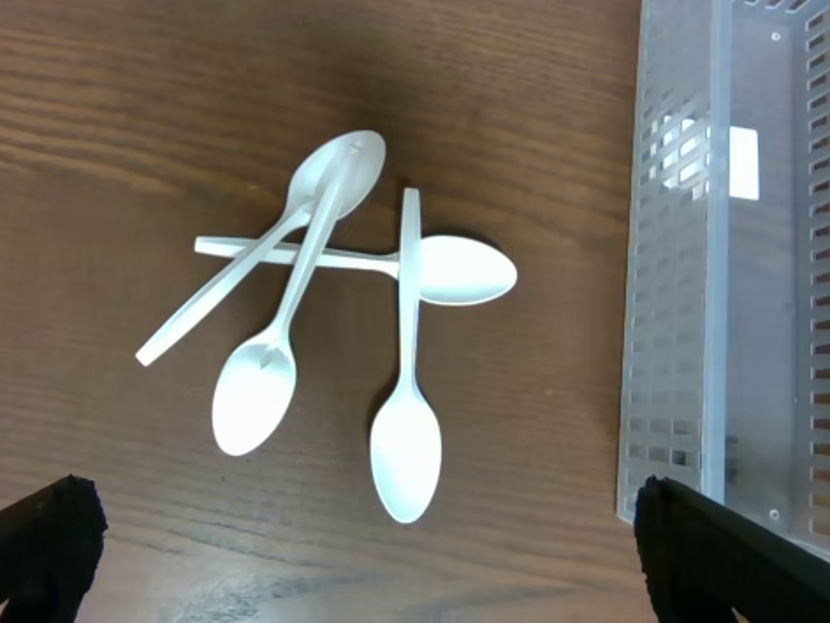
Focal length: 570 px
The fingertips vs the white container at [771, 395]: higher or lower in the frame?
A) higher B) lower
B
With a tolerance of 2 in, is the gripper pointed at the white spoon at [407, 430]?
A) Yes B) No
B
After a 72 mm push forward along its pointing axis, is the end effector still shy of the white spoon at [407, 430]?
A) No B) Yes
B
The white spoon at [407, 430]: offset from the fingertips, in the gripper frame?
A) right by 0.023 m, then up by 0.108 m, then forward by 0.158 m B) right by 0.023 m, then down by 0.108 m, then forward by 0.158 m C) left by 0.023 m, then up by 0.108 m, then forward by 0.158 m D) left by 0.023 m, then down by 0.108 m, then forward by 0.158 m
B
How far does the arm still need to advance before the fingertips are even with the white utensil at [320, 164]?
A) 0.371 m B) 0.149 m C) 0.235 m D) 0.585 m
C
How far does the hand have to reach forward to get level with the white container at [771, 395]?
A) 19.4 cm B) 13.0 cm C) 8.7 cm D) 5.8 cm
A
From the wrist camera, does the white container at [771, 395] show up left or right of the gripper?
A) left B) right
B
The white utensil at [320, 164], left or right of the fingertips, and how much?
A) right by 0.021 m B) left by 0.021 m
B
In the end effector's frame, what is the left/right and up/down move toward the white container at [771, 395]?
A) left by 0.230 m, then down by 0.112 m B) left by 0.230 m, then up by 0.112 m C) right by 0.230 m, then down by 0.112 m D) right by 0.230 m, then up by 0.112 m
C
